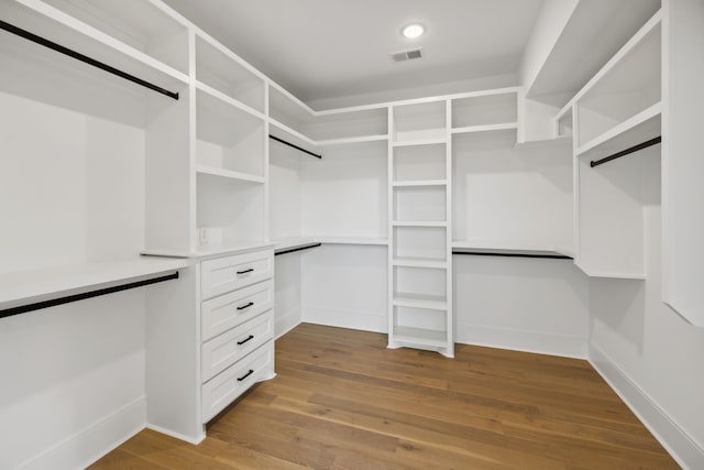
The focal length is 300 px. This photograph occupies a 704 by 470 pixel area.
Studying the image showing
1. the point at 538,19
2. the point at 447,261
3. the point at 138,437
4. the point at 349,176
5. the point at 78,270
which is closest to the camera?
the point at 78,270

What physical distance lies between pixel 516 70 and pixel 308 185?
234cm

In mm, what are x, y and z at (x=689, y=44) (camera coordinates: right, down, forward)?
(1199, -677, 1059)

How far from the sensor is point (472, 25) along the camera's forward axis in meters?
2.14

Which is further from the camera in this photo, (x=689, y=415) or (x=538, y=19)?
(x=538, y=19)

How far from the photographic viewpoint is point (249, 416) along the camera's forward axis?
1861 millimetres

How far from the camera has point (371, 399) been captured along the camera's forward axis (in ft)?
6.75

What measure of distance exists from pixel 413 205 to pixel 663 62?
206cm

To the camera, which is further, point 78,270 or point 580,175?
point 580,175

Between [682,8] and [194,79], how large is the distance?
216 cm

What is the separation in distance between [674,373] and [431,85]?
2818 mm

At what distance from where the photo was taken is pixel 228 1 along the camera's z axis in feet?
6.15

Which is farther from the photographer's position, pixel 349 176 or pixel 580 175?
pixel 349 176

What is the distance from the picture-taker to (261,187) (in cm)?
227

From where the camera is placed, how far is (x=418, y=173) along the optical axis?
3.05 metres

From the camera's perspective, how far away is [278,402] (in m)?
2.01

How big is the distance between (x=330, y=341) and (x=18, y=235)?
7.73 ft

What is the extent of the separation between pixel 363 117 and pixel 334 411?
9.02 feet

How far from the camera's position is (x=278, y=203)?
311 centimetres

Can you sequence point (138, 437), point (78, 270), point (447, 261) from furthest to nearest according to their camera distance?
point (447, 261), point (138, 437), point (78, 270)

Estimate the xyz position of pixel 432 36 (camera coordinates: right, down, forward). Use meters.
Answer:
(0.62, -1.51, 2.27)

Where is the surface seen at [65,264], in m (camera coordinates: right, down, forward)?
(-1.40, 0.15, 1.46)

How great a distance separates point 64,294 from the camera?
1.25 metres
